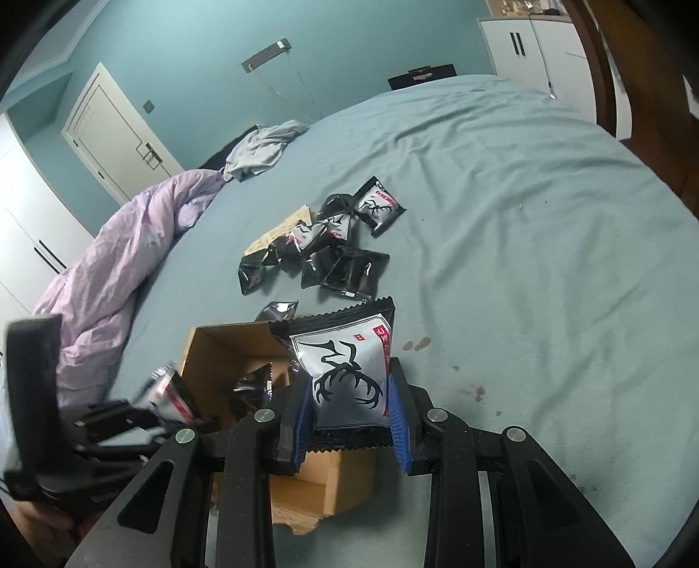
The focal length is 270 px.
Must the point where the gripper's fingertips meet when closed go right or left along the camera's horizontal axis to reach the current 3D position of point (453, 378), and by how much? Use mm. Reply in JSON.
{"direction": "right", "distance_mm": 80}

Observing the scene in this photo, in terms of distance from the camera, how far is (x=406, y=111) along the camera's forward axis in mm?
544

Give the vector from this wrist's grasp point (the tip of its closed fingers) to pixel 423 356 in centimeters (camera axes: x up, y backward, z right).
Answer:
(-1.3, -8.6, 6.0)

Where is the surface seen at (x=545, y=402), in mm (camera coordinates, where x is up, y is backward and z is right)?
(-77, -147, 143)

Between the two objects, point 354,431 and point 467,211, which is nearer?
point 354,431

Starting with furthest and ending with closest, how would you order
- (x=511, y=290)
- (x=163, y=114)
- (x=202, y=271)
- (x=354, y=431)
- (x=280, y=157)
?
(x=163, y=114)
(x=280, y=157)
(x=202, y=271)
(x=511, y=290)
(x=354, y=431)

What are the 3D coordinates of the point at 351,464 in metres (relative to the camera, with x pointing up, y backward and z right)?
(-0.101, -0.140, 0.001)

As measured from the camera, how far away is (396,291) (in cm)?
26.1

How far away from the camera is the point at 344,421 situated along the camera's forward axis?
9.7cm

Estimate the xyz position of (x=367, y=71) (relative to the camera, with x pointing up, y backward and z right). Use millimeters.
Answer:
(1389, -1218, 111)

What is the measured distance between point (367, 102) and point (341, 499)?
99.1 centimetres

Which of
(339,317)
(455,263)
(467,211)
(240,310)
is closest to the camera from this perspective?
(339,317)

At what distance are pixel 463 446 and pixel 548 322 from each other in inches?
6.94

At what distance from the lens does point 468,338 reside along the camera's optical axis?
0.206 m

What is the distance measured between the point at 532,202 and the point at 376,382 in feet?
0.930

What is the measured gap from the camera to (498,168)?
0.294 meters

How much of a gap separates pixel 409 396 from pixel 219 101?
206.7 centimetres

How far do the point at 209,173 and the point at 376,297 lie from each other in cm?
84.4

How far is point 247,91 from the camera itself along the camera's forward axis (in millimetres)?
1301

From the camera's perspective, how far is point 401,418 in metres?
0.077

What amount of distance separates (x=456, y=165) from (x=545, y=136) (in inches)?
7.27

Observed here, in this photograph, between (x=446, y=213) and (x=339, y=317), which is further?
(x=446, y=213)

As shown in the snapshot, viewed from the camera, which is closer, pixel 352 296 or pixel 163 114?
pixel 352 296

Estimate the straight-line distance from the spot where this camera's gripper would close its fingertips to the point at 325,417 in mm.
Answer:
35

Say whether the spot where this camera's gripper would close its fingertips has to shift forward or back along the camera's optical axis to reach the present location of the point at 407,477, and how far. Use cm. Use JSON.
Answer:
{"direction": "forward", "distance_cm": 3.8}

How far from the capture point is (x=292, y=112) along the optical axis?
4.758 ft

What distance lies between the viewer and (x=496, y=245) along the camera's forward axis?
0.238 meters
